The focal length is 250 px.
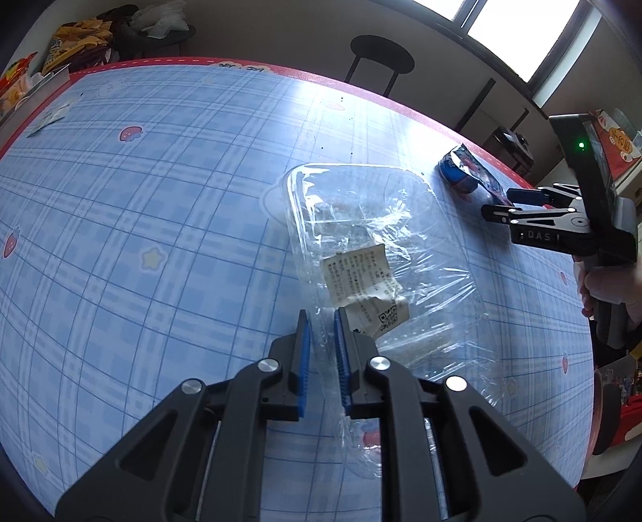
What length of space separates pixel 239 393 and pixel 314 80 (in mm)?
370

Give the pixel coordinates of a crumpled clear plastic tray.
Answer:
(372,257)

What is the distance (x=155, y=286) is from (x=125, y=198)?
76mm

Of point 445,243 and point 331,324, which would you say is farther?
point 445,243

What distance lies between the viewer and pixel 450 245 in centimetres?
19.1

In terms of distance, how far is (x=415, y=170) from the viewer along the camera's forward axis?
23.1 cm

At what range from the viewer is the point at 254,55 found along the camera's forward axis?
2.489 feet

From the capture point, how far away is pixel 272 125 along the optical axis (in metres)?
0.205

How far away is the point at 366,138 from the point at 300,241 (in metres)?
0.156

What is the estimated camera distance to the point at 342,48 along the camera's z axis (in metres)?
0.759

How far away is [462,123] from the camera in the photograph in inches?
41.34

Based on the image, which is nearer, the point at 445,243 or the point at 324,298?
the point at 324,298

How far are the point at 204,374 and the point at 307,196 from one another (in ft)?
0.429

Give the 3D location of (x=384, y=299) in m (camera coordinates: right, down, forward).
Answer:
(0.037, 0.024, 0.141)

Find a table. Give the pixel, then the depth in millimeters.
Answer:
(160, 224), 131 millimeters

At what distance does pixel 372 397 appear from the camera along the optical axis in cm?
6.9

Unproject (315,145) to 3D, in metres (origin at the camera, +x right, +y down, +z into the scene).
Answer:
(-0.005, -0.100, 0.205)

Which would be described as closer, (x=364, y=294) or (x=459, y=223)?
(x=364, y=294)

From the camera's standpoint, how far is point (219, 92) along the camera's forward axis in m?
0.217
